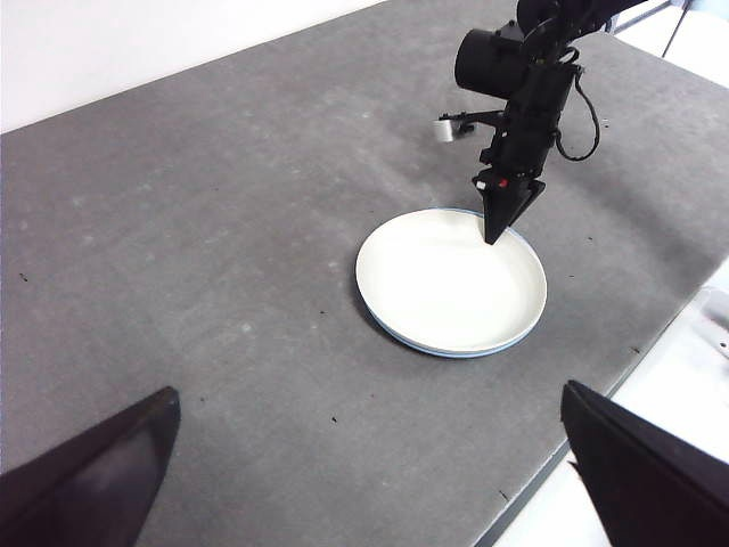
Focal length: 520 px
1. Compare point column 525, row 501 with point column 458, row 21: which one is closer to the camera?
point column 525, row 501
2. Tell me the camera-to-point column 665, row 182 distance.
28.2 in
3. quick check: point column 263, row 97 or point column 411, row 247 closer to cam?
point column 411, row 247
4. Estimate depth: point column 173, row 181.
26.4 in
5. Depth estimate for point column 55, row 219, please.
24.3 in
